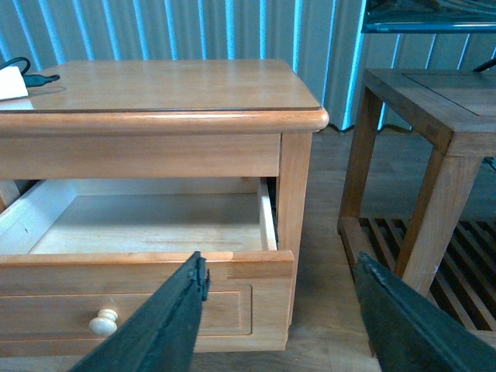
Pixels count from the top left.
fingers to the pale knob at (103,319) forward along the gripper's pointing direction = 12 centimeters.
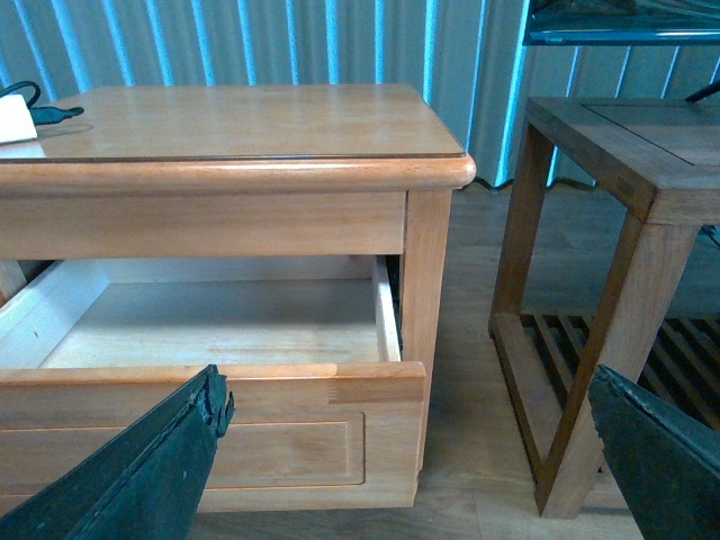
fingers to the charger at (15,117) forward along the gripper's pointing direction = 32 centimeters.
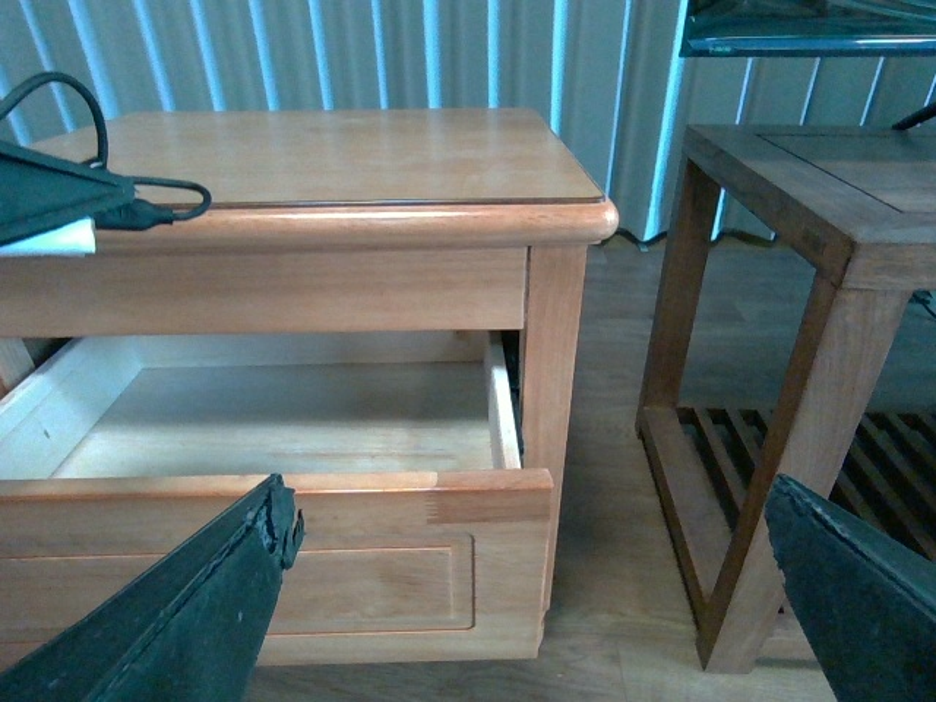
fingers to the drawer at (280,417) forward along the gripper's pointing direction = 33 centimeters.
